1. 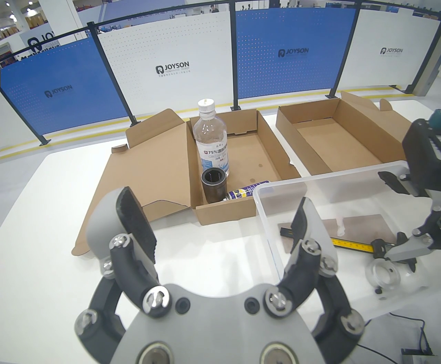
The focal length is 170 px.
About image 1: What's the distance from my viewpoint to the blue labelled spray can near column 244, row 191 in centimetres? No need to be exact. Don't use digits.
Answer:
thirty-three centimetres
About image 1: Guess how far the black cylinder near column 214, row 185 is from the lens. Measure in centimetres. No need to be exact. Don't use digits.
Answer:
thirty-two centimetres
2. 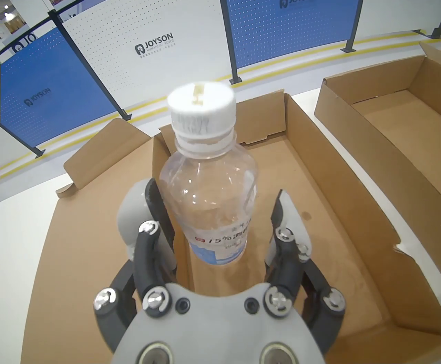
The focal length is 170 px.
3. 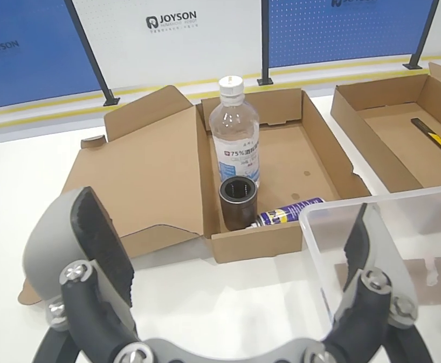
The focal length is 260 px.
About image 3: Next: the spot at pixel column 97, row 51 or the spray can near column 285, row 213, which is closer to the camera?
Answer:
the spray can near column 285, row 213
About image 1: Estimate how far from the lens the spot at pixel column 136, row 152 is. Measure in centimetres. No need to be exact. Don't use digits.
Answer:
forty-eight centimetres
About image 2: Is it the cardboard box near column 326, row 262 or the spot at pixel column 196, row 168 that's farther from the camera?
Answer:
the cardboard box near column 326, row 262
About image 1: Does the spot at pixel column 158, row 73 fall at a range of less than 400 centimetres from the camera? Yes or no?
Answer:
yes
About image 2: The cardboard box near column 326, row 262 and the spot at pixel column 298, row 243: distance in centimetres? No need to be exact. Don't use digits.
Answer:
thirteen centimetres
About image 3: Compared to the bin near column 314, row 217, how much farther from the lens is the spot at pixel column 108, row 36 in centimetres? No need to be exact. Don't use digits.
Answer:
one hundred eighty-six centimetres
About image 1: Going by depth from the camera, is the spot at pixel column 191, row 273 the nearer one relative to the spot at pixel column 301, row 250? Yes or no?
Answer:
no
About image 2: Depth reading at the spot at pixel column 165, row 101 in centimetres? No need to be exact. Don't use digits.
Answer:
two hundred three centimetres
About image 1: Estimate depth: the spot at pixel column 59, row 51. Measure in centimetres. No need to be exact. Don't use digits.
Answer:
one hundred sixty-four centimetres
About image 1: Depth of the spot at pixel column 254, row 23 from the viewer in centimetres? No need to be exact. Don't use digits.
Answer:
one hundred sixty-nine centimetres
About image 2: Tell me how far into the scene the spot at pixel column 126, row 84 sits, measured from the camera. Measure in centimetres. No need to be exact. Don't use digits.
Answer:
one hundred eighty-two centimetres
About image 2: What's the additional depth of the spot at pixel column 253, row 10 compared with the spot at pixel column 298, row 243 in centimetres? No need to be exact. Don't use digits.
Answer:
one hundred forty centimetres
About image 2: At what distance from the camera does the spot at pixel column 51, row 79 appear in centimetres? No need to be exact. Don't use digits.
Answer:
one hundred sixty centimetres
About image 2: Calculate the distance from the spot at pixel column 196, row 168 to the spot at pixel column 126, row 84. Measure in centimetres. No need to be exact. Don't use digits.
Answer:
two hundred thirty-four centimetres
